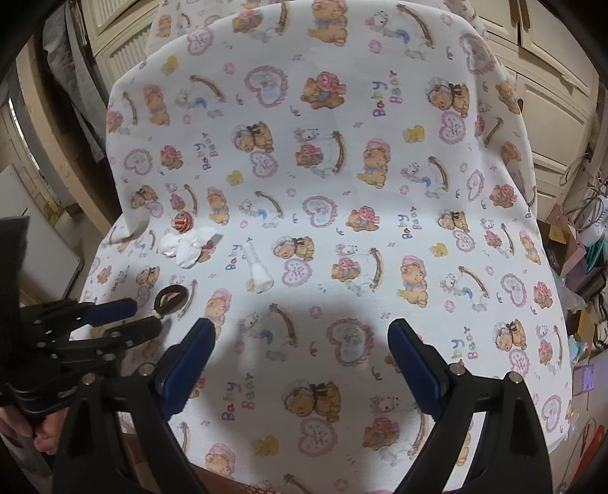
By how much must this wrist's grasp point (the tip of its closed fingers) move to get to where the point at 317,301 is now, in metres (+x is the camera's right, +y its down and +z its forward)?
(0.011, -0.001, 0.047)

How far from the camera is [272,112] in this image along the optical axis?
15.8 centimetres

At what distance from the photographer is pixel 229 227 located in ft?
0.794

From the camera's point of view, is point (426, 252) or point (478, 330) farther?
point (426, 252)

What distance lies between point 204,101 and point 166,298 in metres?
0.183

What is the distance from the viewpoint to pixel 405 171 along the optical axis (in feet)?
0.595

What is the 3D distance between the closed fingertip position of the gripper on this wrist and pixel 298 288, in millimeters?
58

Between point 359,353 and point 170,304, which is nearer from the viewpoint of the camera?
point 359,353

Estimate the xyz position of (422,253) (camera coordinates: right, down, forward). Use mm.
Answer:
(107, -2, 188)

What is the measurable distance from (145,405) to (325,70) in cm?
20.4

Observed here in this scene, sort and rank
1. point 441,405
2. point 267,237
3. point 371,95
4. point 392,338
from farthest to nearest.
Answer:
point 267,237 > point 371,95 > point 392,338 > point 441,405

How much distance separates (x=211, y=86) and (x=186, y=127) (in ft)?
0.164

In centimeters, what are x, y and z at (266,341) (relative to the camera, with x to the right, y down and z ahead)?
(-2.7, 6.3, 16.2)

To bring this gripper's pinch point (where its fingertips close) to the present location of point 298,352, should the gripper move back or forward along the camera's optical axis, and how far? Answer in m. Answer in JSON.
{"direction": "forward", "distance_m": 0.025}

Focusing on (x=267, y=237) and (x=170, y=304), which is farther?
(x=267, y=237)

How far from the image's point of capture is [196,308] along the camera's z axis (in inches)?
7.34

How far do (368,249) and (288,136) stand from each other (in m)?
0.119

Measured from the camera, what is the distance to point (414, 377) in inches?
2.97

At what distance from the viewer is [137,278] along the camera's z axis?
21.9 centimetres

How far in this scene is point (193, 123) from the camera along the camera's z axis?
0.169 meters

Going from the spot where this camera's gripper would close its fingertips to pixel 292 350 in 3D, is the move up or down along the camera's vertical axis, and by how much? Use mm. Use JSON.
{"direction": "down", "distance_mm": 30}

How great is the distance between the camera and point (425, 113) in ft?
0.445

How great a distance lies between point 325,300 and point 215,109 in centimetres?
18.4

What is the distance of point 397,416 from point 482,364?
76 mm

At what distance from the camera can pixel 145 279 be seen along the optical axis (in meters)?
0.216

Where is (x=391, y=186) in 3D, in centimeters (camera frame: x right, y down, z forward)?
(8.2, -6.4, 19.7)

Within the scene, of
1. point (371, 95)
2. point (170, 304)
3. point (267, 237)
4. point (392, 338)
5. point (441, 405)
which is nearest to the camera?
point (441, 405)
